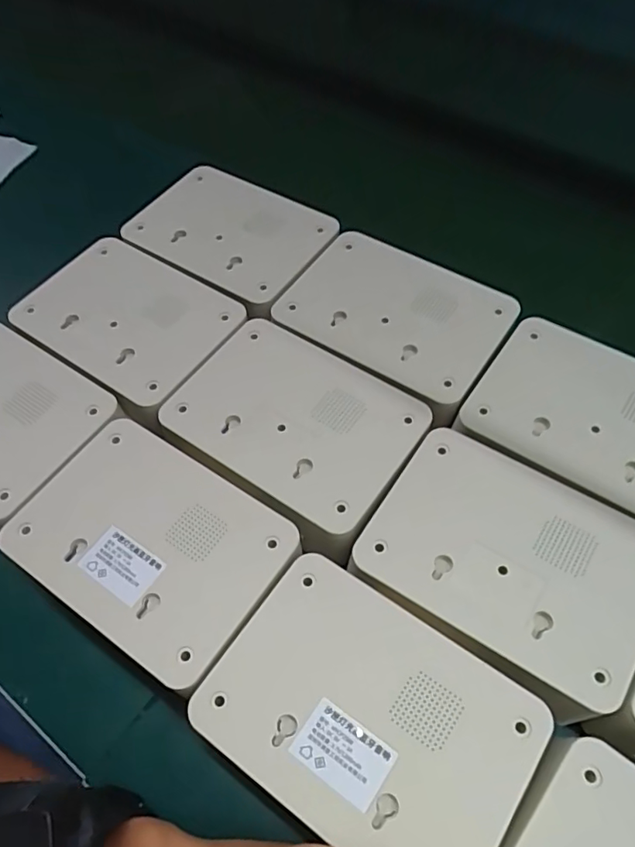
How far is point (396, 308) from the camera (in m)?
0.334
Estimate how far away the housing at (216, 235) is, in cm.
39.0
